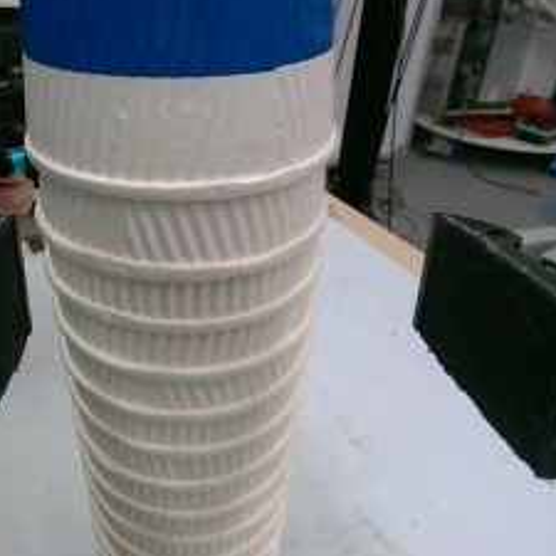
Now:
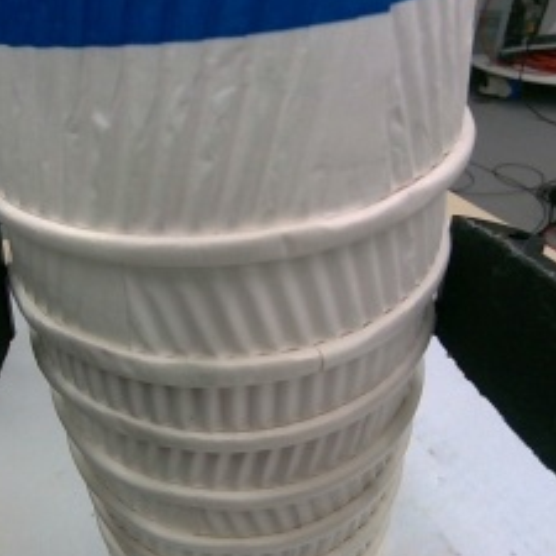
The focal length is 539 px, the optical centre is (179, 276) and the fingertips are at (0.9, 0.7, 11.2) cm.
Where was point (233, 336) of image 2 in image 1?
[187, 248]
